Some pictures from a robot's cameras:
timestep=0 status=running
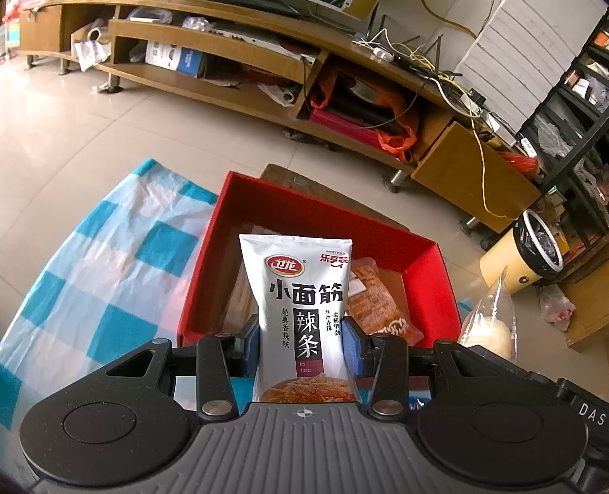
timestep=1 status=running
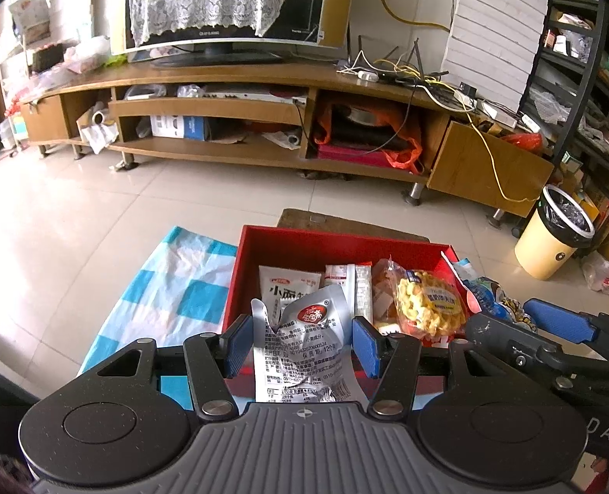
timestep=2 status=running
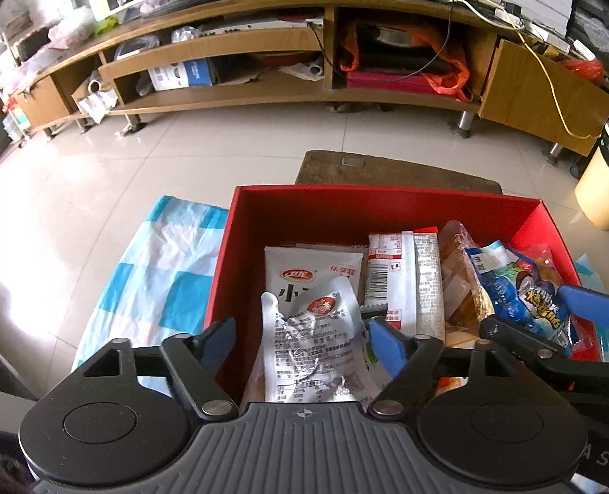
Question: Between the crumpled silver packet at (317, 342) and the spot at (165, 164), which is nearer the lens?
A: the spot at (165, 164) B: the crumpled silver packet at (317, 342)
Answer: B: the crumpled silver packet at (317, 342)

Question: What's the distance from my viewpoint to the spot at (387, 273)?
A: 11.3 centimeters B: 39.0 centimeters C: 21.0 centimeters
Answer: C: 21.0 centimeters

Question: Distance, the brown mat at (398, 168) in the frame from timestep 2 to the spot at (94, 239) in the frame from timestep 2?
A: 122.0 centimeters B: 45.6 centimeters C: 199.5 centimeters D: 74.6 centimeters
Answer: D: 74.6 centimeters

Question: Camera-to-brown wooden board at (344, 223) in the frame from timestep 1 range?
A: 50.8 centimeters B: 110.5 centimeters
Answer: A: 50.8 centimeters

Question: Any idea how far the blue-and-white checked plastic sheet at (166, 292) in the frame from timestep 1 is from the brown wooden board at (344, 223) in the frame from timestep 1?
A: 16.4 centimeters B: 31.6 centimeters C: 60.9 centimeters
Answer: B: 31.6 centimeters

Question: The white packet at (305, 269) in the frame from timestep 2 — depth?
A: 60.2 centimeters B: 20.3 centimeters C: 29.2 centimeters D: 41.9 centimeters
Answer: B: 20.3 centimeters

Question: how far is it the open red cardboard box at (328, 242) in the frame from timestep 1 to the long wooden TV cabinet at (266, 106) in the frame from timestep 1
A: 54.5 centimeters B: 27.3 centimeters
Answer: A: 54.5 centimeters

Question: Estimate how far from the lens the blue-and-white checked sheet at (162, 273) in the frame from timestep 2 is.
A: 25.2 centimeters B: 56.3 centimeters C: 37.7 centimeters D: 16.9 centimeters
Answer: A: 25.2 centimeters

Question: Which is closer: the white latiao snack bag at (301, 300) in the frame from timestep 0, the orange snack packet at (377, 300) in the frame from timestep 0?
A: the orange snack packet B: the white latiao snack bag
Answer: B: the white latiao snack bag

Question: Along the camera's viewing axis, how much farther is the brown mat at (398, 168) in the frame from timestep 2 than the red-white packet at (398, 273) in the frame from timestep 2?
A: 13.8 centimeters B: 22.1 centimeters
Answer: A: 13.8 centimeters

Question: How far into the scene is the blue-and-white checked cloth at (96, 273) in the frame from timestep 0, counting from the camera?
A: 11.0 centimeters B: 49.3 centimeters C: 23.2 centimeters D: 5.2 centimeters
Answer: C: 23.2 centimeters

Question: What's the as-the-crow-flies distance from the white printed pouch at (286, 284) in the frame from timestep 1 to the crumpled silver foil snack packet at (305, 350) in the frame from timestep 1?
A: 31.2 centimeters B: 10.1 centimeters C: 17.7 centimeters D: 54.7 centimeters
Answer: C: 17.7 centimeters

